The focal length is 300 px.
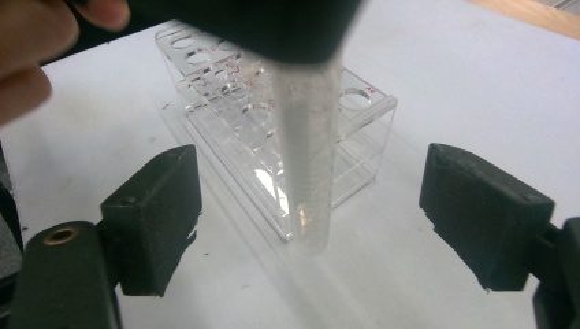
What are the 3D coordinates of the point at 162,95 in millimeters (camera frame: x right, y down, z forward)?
(-119, -64, 277)

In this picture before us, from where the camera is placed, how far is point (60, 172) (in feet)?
0.747

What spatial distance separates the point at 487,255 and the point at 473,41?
30.9 cm

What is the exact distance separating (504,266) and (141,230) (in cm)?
8.6

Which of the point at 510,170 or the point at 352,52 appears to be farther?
the point at 352,52

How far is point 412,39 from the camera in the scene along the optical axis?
1.032 ft

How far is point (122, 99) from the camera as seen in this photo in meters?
0.276

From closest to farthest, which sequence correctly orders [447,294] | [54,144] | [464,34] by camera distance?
[447,294] → [54,144] → [464,34]

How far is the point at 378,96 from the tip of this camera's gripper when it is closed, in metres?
0.073

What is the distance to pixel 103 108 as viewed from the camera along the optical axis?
0.885 feet

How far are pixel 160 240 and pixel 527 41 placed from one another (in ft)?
1.257

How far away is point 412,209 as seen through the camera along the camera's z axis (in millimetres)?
195

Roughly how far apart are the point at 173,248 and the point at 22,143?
26.1cm

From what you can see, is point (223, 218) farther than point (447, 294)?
Yes

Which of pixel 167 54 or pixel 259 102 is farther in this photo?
pixel 167 54

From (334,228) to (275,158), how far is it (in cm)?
7.6

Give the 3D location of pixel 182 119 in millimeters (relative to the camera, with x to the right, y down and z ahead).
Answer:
(-92, -38, 256)

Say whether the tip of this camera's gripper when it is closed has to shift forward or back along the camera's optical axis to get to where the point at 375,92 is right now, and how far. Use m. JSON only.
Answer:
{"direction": "forward", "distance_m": 0.048}

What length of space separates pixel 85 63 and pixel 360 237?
1.081 feet

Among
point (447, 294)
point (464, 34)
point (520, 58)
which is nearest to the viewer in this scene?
point (447, 294)

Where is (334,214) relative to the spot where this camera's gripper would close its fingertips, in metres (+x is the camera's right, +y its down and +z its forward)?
(0.021, 0.026, 0.084)

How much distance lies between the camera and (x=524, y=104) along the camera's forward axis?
24.7 cm

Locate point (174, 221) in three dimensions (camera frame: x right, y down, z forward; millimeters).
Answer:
(-31, 15, 79)

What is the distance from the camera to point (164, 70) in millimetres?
301

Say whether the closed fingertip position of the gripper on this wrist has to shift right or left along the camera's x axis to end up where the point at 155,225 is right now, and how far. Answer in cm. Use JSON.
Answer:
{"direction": "left", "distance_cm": 4.0}

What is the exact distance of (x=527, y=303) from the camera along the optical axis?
0.158m

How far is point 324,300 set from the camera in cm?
16.4
